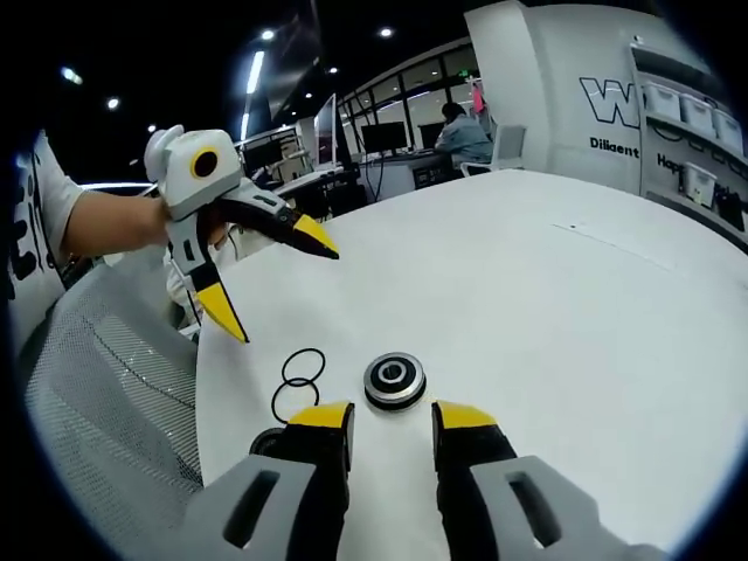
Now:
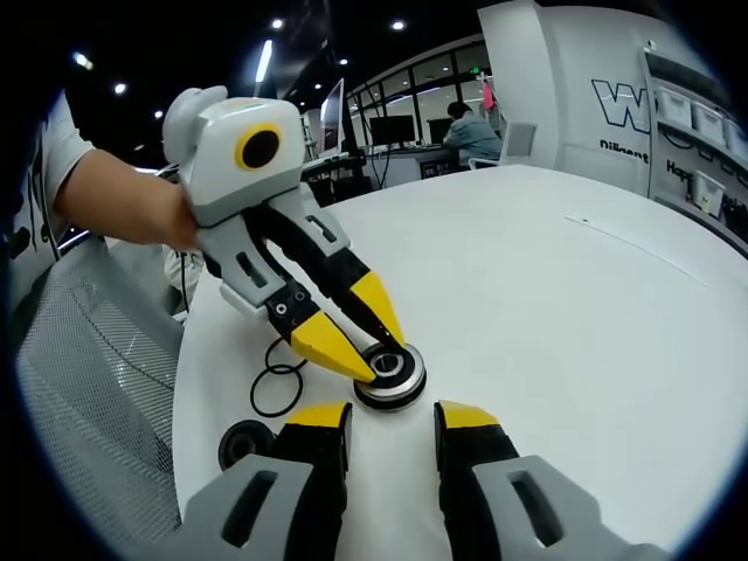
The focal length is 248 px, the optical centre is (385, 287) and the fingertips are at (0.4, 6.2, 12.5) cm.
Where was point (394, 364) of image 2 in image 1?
[398, 372]
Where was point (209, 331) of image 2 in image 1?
[225, 347]
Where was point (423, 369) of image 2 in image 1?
[423, 376]
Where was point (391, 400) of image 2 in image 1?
[395, 403]
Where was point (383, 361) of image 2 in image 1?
[389, 370]
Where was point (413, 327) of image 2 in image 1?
[412, 338]
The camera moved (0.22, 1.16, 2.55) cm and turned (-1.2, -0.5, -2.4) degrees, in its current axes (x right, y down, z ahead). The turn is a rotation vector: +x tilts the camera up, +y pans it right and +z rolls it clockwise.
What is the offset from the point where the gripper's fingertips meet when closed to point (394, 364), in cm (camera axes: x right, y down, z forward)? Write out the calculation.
Match in image 1: (398, 372)
Lens distortion: small
With the camera's turn undone = (398, 372) rotated by (1.2, 0.5, 2.4) degrees = (397, 367)
Parallax in x = 397 - 394 = 3 px, too small to triangulate
Depth ≈ 13.5 cm
Right of the camera ≈ 0.5 cm
Down from the camera ≈ 4.4 cm
Offset = (right, down, depth) - fingertips = (0.5, 4.4, 13.5) - (0.4, 6.2, 12.5) = (0.1, -1.8, 1.0) cm
Between the fingers? no
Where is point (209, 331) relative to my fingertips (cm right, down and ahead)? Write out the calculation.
Match in image 1: (225, 347)
Lens distortion: too large to triangulate
Depth ≈ 22.0 cm
Right of the camera ≈ -19.4 cm
Down from the camera ≈ 4.9 cm
Offset = (right, down, depth) - fingertips = (-19.4, 4.9, 22.0) - (0.4, 6.2, 12.5) = (-19.8, -1.3, 9.5) cm
Between the fingers? no
